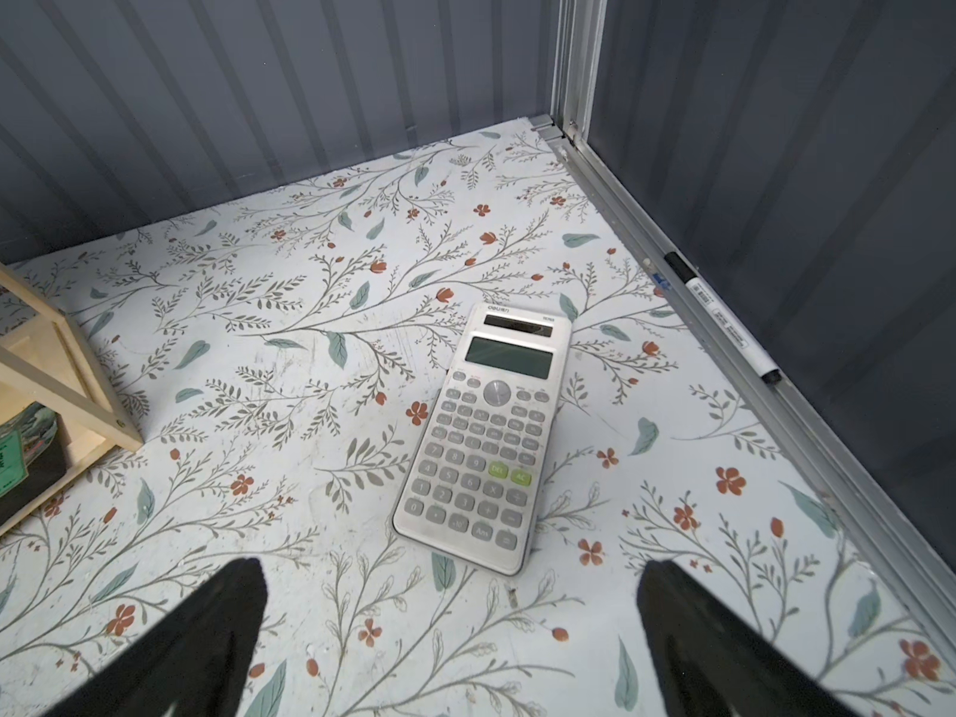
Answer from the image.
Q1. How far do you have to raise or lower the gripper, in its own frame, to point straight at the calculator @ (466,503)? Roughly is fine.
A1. The gripper should go 4 inches down.

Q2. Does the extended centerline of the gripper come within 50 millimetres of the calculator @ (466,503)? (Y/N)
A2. N

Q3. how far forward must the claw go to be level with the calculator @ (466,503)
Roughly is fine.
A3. Estimated 5 inches.

